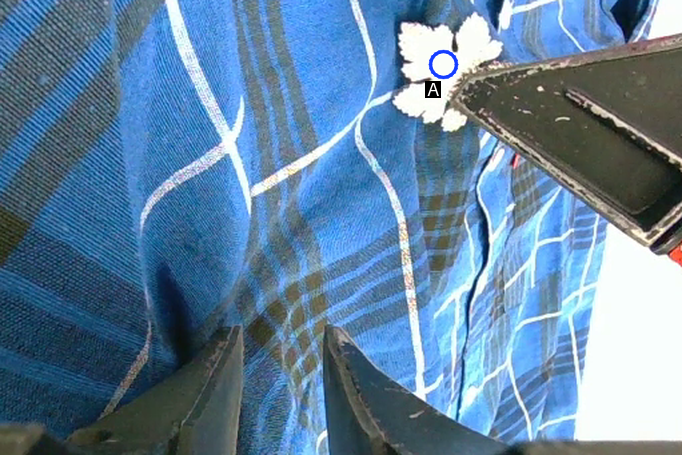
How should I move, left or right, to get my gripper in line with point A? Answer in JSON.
{"answer": "right"}
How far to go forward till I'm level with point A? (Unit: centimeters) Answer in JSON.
{"answer_cm": 9.7}
